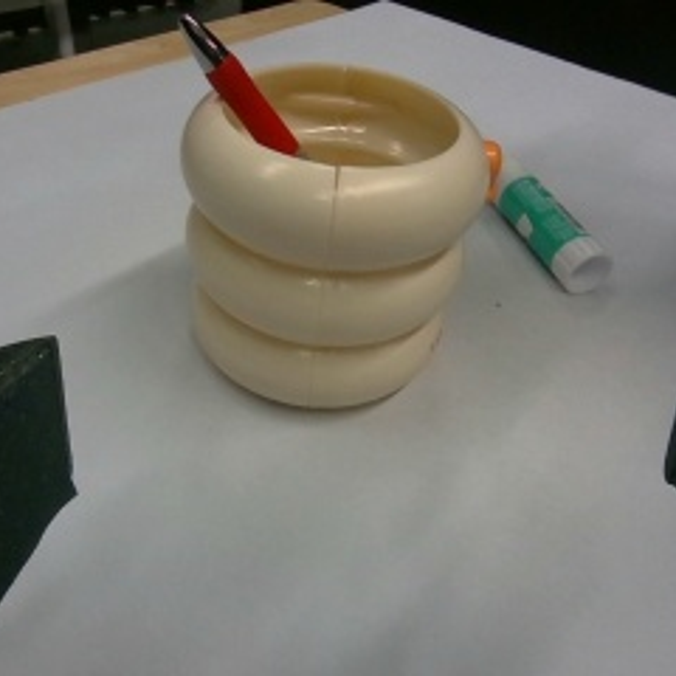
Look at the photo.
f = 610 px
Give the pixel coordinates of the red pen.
(240, 85)
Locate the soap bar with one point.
Not in frame.
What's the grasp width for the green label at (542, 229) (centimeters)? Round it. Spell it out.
Two centimetres.
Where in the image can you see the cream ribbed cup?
(325, 238)
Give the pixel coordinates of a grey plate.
Grey plate not found.
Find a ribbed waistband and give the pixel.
Not visible.
